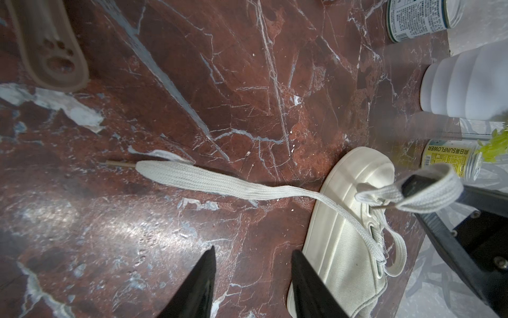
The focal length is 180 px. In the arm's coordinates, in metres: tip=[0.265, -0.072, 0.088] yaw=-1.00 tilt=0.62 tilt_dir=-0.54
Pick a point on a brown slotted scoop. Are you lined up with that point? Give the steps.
Brown slotted scoop: pixel (51, 54)
Where the gripper would land if lowered straight down: (202, 202)
Error right in the picture ≈ -0.074 m
Error up in the picture ≈ 0.097 m
Picture right, in the arm's axes = (cos(yaw), sin(yaw)) = (cos(-1.00), sin(-1.00)) = (0.540, -0.841)
Picture up, in the arm's axes = (-sin(yaw), cos(yaw)) = (0.841, 0.540)
Move = error right × picture right + error up × picture up = -0.074 × (0.540, -0.841) + 0.097 × (0.841, 0.540) = (0.042, 0.115) m
New position = tip + move = (0.265, -0.072) + (0.042, 0.115) = (0.307, 0.043) m
Length of the move = √(0.042² + 0.115²) = 0.122 m
Lined up (within 0.02 m)? 0.122 ≥ 0.02, so no
